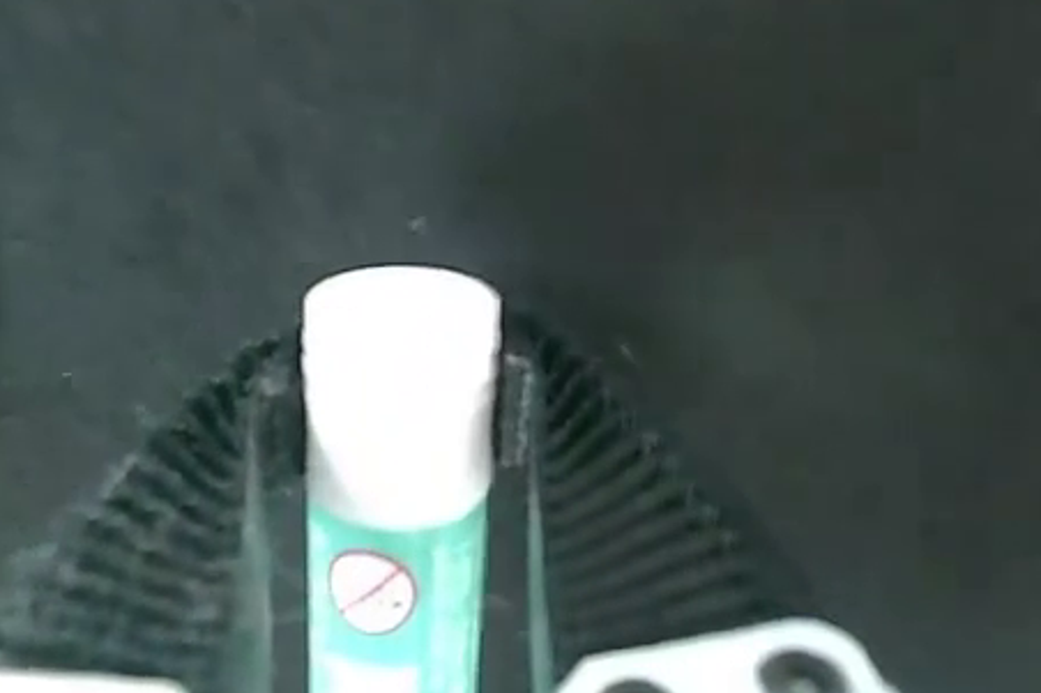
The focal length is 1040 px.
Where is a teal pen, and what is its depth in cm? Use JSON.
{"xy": [397, 576], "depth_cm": 12.4}
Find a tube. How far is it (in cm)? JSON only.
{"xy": [401, 362], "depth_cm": 11.8}
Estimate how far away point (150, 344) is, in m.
0.156
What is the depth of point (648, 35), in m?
0.140
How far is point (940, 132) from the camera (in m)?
0.147
